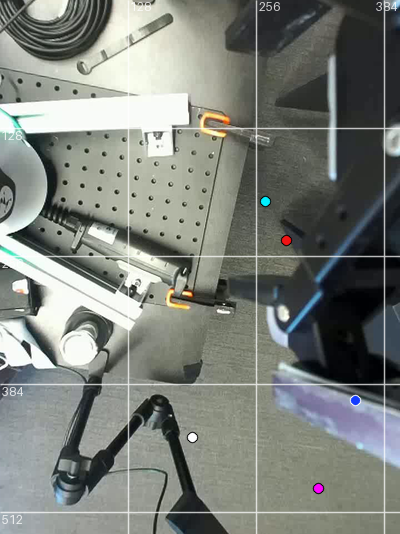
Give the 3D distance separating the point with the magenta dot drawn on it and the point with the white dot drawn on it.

~0.57 meters

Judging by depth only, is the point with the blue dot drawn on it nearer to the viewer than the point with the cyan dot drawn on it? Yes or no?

yes

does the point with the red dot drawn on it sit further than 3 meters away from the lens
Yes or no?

no

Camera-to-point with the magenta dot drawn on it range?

~1.72 meters

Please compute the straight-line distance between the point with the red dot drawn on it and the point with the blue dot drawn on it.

~1.32 meters

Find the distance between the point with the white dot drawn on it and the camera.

~1.62 meters

